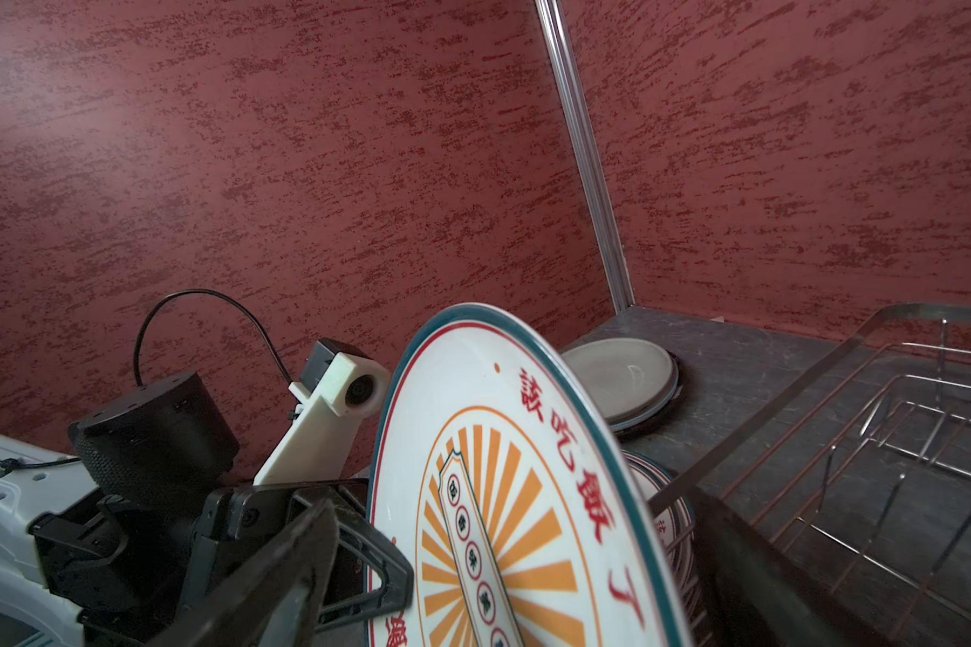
hand lined up w/ the white sunburst plate at column 506, row 502 to within 30 mm?
a. No
b. Yes
-> b. Yes
What's the depth of the white sunburst plate at column 506, row 502 in this frame?
a. 75 mm
b. 116 mm
-> b. 116 mm
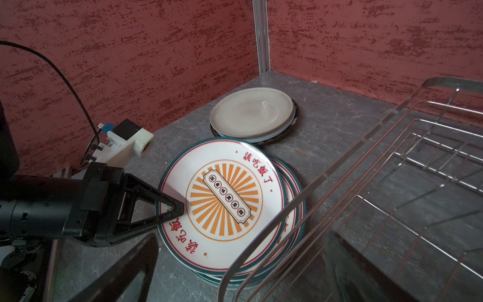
hand lined up w/ the white sunburst plate at column 222, row 176 to within 30 mm?
a. Yes
b. No
-> b. No
What's the depth of the rack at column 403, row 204 in this frame?
a. 243 mm
b. 121 mm
c. 60 mm
-> a. 243 mm
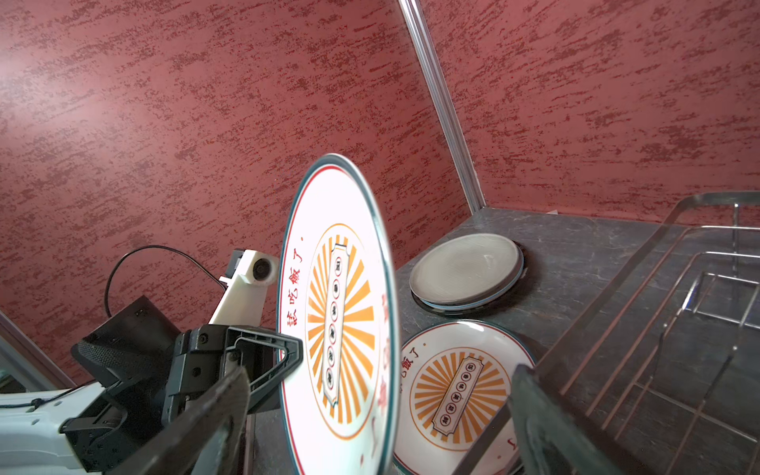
What's the depth of the white sunburst plate at column 336, row 299 in this frame?
a. 161 mm
b. 58 mm
c. 96 mm
d. 269 mm
-> a. 161 mm
